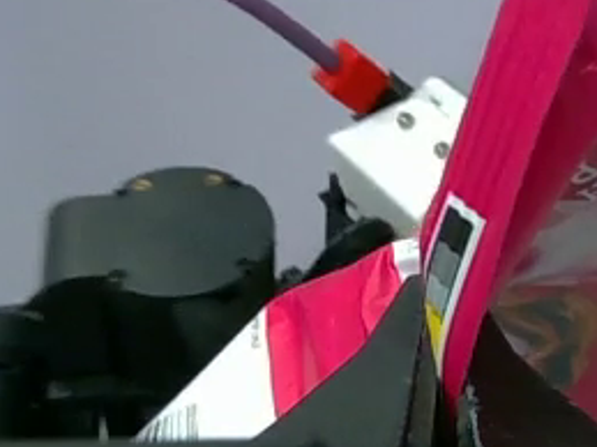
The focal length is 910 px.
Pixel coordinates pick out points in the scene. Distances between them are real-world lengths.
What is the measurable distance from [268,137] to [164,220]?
51.1 cm

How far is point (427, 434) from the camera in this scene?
87 millimetres

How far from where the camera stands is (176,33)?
71.0 cm

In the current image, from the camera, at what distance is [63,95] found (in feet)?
2.268

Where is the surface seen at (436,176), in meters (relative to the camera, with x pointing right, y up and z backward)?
(0.046, 0.016, -0.298)

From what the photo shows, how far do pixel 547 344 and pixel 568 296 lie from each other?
11 millimetres

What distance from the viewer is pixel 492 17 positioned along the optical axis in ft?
2.816

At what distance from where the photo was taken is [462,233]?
108 mm

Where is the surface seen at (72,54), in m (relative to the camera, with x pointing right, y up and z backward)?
(-0.160, 0.123, -0.680)

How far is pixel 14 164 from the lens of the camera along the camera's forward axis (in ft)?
2.291

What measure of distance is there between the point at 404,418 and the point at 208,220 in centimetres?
20.6

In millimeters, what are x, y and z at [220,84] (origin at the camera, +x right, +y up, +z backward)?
(-62, 113, -749)

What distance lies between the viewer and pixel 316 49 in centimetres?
30.8

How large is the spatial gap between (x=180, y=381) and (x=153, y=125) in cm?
46.7

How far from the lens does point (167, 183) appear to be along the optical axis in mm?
299

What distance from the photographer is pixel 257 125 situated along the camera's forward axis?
78.3 centimetres

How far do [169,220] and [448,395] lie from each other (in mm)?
201
